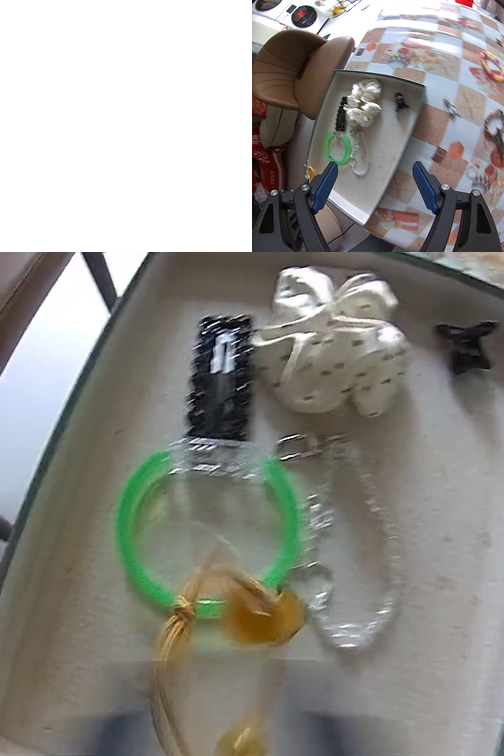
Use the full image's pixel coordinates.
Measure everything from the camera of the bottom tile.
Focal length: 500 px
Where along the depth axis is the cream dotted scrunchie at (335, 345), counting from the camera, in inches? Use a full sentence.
The range from the camera to the cream dotted scrunchie at (335, 345) is 7.8 inches.

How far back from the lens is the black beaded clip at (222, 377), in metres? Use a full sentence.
From the lens, the black beaded clip at (222, 377) is about 0.226 metres away.

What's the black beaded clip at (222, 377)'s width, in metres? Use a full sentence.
The width across the black beaded clip at (222, 377) works out to 0.030 metres.

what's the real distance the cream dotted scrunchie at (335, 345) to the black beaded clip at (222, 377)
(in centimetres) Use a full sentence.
As the crow flies, the cream dotted scrunchie at (335, 345) to the black beaded clip at (222, 377) is 5.7 centimetres.

